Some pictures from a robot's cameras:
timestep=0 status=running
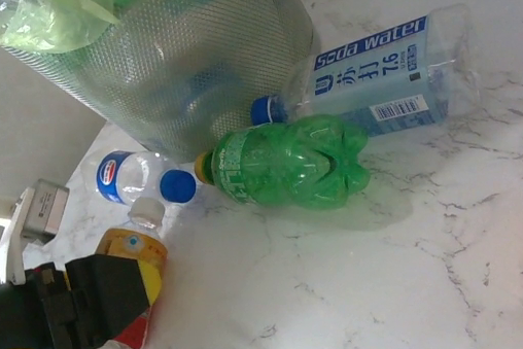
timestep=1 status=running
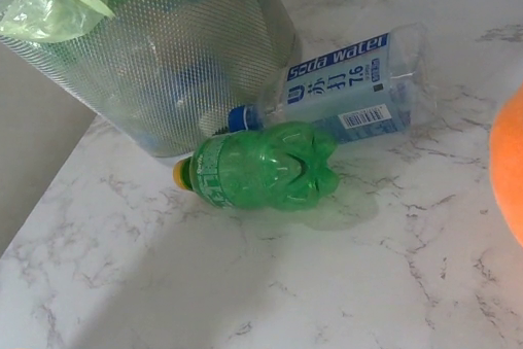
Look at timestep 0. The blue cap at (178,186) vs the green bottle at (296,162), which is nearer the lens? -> Closer: the green bottle
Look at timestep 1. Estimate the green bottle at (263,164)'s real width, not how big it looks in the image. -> roughly 0.053 m
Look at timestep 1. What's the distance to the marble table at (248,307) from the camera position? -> I'd say 0.287 m.
